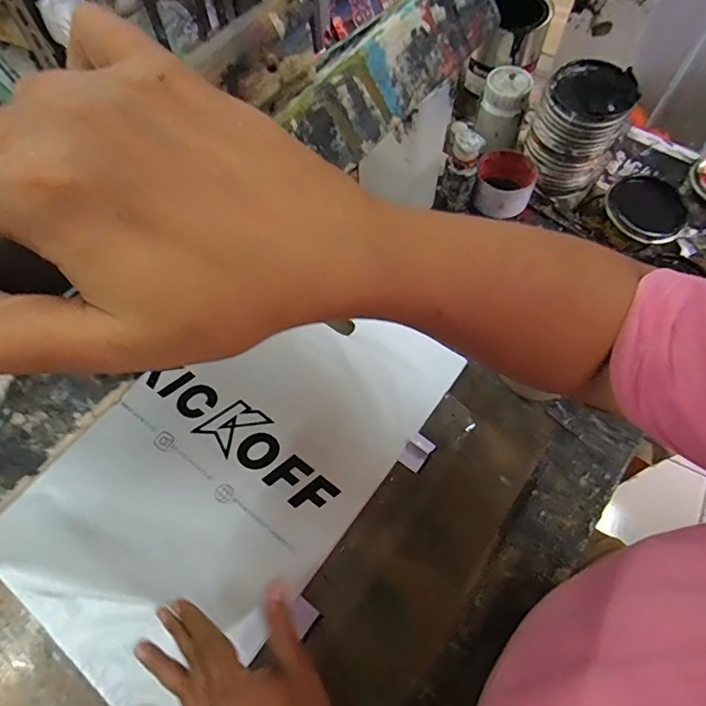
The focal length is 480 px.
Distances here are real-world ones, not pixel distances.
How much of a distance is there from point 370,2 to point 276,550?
2.267 ft

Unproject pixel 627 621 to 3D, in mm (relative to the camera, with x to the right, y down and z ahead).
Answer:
(161, 158, 281)

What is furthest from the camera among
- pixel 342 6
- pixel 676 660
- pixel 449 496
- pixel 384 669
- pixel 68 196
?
pixel 342 6

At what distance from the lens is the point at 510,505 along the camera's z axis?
518mm

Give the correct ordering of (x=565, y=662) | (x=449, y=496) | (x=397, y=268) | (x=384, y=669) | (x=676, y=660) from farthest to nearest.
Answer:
(x=449, y=496)
(x=384, y=669)
(x=565, y=662)
(x=676, y=660)
(x=397, y=268)

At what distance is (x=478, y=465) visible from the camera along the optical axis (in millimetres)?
537

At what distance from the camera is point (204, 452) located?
549 millimetres

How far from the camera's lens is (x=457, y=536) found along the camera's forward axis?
50.8cm

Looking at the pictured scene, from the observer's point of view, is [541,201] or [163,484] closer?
[163,484]

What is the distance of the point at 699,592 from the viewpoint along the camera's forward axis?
24.6cm

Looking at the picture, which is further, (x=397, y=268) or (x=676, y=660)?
(x=676, y=660)

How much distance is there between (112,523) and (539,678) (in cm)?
41.7

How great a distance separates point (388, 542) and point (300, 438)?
0.15 m

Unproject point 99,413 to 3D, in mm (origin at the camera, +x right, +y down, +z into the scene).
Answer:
(-89, 21, 168)

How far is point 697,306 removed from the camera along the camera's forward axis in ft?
0.84

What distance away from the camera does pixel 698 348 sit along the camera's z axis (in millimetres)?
248

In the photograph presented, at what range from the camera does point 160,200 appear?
0.460 ft

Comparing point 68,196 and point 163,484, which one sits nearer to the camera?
point 68,196

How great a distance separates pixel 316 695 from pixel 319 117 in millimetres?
393

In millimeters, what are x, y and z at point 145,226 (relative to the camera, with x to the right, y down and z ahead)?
(-60, -37, 139)

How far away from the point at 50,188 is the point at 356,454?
17.68 inches

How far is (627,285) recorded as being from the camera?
0.912 ft

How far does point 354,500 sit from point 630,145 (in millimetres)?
679
